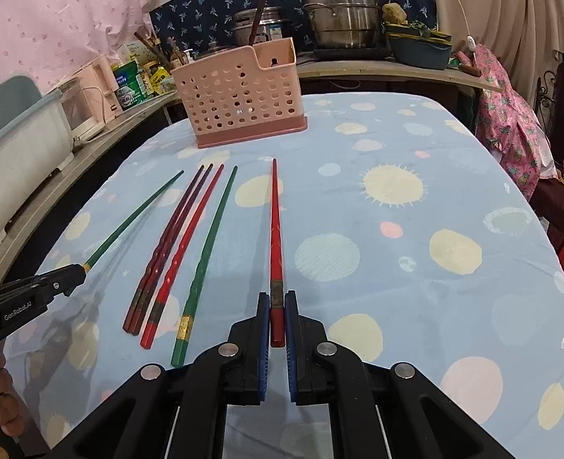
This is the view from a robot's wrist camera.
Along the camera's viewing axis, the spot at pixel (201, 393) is 5.1 centimeters out.
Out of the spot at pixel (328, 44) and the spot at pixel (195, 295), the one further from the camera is the spot at pixel (328, 44).
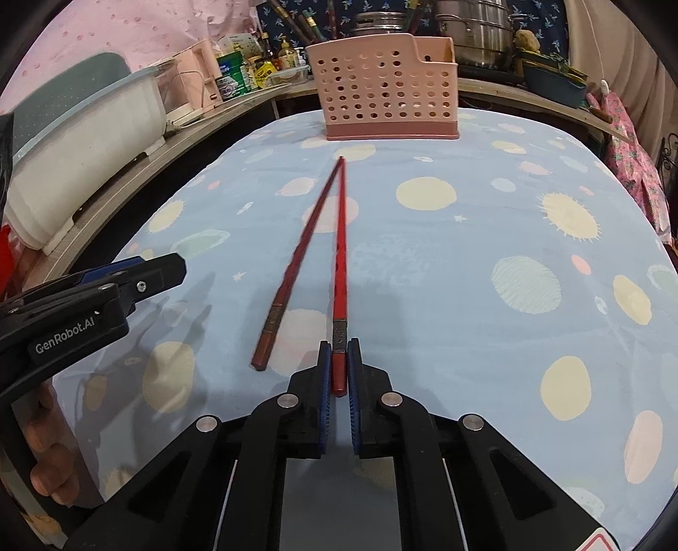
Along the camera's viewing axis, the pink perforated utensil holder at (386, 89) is 25.5 centimeters out.
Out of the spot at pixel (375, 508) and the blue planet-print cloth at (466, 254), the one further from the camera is the blue planet-print cloth at (466, 254).
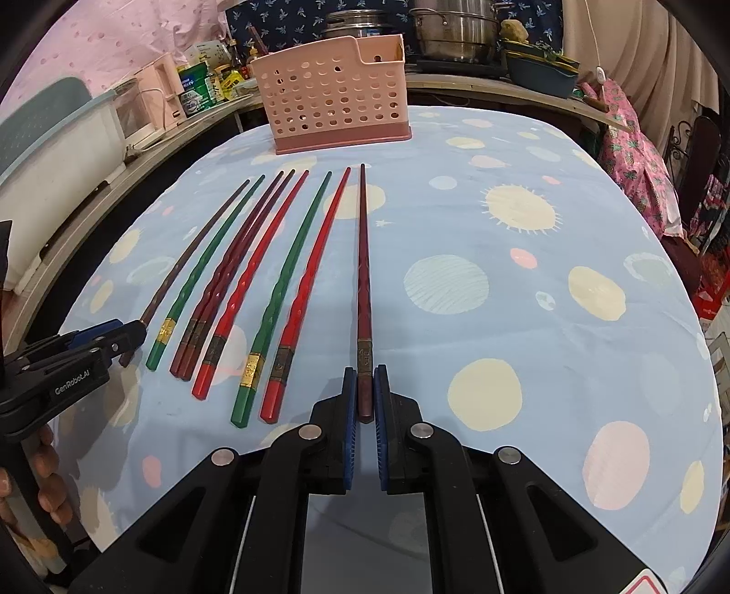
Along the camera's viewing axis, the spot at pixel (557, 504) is 4.0 centimeters out.
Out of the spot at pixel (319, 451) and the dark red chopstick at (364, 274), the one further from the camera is the dark red chopstick at (364, 274).
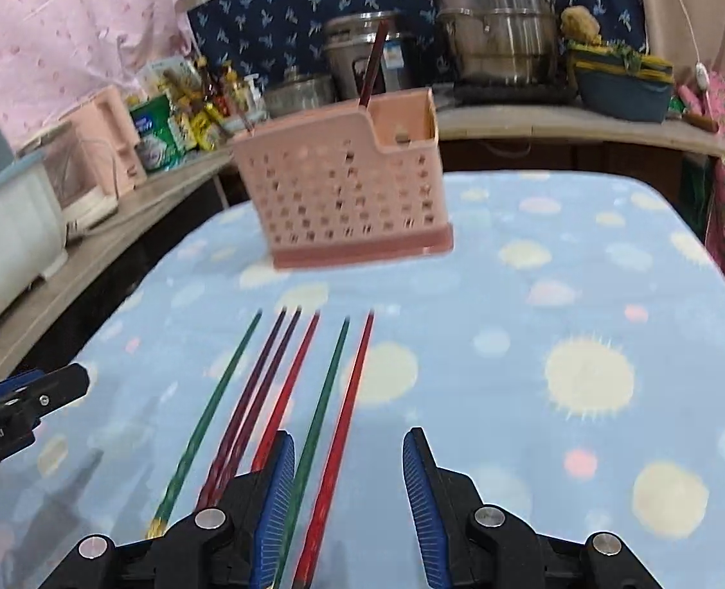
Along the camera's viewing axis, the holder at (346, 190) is 34.7 centimeters out.
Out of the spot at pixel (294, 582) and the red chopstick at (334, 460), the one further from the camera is the red chopstick at (334, 460).
